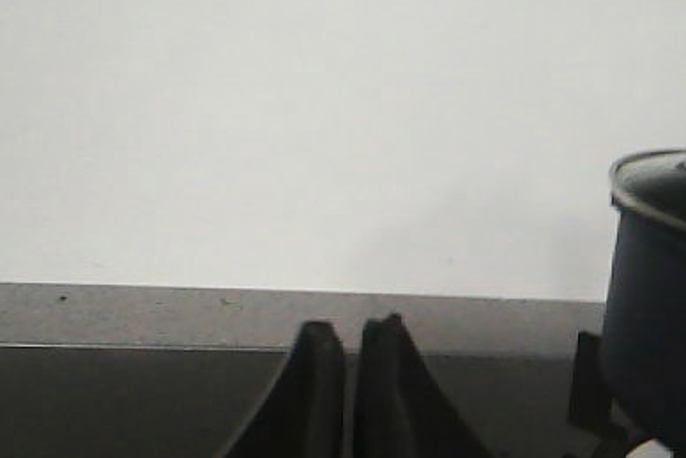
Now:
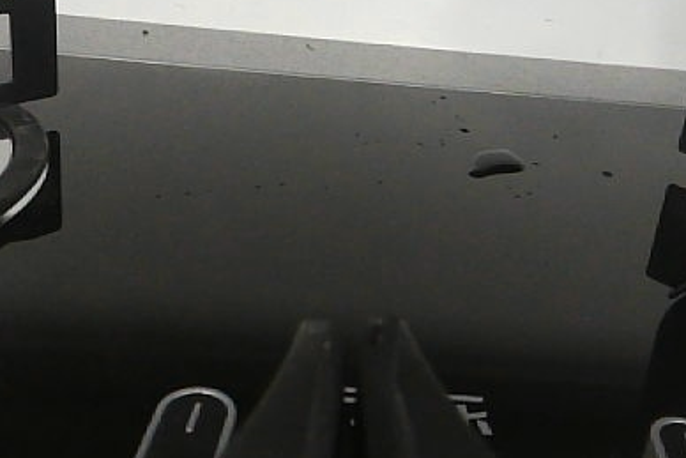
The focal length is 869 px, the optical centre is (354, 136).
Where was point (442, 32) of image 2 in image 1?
[352, 276]
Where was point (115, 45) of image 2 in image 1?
[32, 320]
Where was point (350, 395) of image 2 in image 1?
on the gripper
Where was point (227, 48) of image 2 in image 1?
[143, 312]
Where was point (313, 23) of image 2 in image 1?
[228, 275]
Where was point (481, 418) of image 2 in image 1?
out of view
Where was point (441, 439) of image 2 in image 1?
on the gripper
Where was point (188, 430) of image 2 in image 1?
out of view
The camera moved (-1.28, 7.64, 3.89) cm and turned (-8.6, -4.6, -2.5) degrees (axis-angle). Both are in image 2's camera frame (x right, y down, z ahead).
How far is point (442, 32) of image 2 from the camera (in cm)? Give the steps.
Match in image 1: (352, 276)
Lens distortion: small
Corrected for the turn = (352, 276) rotated by (8.6, 4.6, 2.5) degrees = (418, 146)
Shift in y = 146 - 32 = 114 px
Pixels from centre = 146 - 136 = 10 px
Depth = (focal length × move down - pixels from centre × move ahead) / shift = (869 × 7.64 - 10 × 3.89) / 114 = (6639.16 - 38.9) / 114 = 6600.26 / 114 = 57.9 cm
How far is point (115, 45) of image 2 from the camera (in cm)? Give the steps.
Match in image 1: (32, 320)
Lens distortion: small
Corrected for the turn = (32, 320) rotated by (8.6, 4.6, 2.5) degrees = (110, 172)
Shift in y = 172 - 45 = 127 px
Pixels from centre = 172 - 136 = 36 px
Depth = (focal length × move down - pixels from centre × move ahead) / shift = (869 × 7.64 - 36 × 3.89) / 127 = (6639.16 - 140.04) / 127 = 6499.12 / 127 = 51.2 cm
